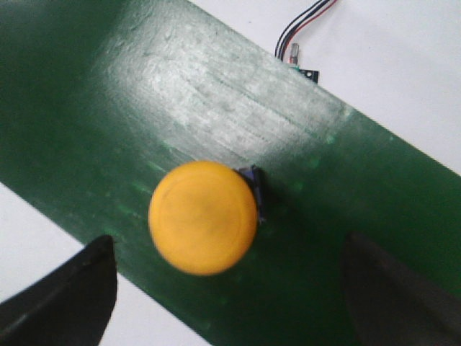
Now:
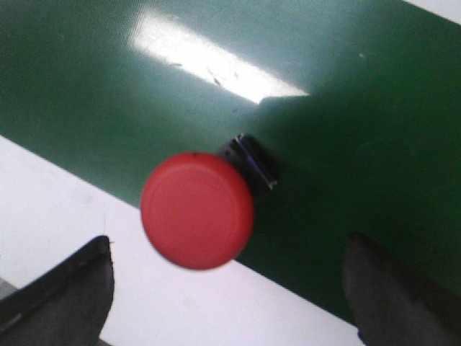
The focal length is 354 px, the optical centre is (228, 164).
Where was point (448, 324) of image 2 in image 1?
on the gripper
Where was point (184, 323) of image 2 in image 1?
out of view
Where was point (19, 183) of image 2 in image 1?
[25, 237]
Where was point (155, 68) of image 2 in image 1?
hidden
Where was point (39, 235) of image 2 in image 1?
hidden
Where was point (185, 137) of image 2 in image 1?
hidden
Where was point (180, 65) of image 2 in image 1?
hidden
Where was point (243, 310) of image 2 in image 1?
out of view
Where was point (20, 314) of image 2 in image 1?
on the gripper
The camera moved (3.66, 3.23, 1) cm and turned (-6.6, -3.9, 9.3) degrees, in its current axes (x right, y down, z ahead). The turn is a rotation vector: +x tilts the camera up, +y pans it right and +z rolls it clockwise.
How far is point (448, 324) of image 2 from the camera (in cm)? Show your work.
Match in image 1: it moves with the camera, so can't triangulate
Depth ≈ 6.8 cm
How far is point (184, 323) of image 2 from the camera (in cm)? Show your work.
Match in image 1: out of view, so can't triangulate
Depth ≈ 28.0 cm
